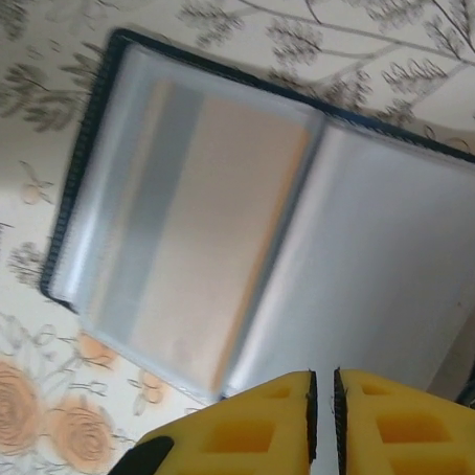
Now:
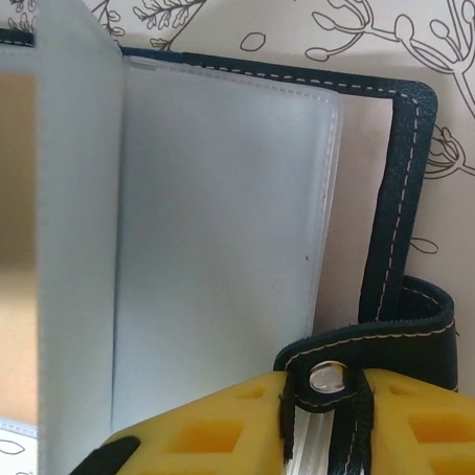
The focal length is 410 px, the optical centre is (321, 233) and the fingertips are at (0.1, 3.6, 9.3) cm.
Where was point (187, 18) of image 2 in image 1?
[430, 87]
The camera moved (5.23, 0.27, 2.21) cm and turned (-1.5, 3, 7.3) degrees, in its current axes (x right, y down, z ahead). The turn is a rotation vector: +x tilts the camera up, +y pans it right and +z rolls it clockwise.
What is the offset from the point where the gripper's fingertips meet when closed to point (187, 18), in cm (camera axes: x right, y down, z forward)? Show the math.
In image 1: (430, 87)
Lens distortion: small
With the camera's turn undone = (430, 87) rotated by (1.5, -3, -7.3) degrees = (388, 65)
Parallax in x = 388 - 187 = 201 px
Pixels from centre = 388 - 321 = 67 px
Depth = (focal length * move right - pixels from centre * move ahead) / parallax = (410 * 5.23 - 67 * 2.21) / 201 = (2144.3 - 148.07) / 201 = 1996.23 / 201 = 9.9 cm
Right of the camera = (x - centre x) * depth / focal length = (187 - 321) * 9.9 / 410 = -3.2 cm
Down from the camera = (y - centre y) * depth / focal length = (18 - 233) * 9.9 / 410 = -5.2 cm
From the fingertips = (right, down, depth) - fingertips = (-3.2, -5.2, 9.9) - (0.1, 3.6, 9.3) = (-3.3, -8.8, 0.6) cm
Between the fingers? no
